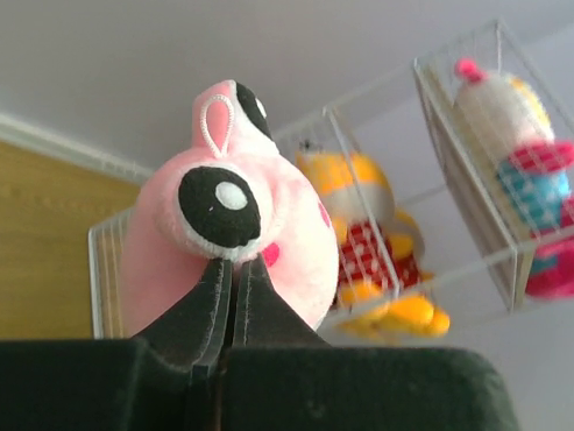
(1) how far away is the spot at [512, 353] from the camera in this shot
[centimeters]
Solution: Its depth is about 71.6 cm.
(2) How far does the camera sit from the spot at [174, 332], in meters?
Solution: Close to 0.081 m.
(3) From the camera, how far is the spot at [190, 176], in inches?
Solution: The camera is 5.4 in from the spot at [190, 176].
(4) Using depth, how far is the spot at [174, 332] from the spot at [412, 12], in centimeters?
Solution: It comes to 60.2 cm.
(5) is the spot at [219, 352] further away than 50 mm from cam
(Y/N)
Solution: Y
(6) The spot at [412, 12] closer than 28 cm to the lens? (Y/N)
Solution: N
